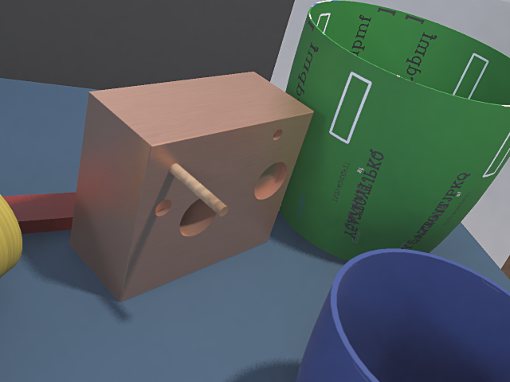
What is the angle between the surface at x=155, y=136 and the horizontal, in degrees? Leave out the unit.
0
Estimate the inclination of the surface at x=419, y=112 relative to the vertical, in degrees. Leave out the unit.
0
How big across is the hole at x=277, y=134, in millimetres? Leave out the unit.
7
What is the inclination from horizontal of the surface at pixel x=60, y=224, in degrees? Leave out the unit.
90
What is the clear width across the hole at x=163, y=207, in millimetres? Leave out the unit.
10
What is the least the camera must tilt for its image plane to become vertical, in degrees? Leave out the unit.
32
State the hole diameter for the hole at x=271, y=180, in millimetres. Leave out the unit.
25
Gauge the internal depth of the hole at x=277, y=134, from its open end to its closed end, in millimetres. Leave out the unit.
3
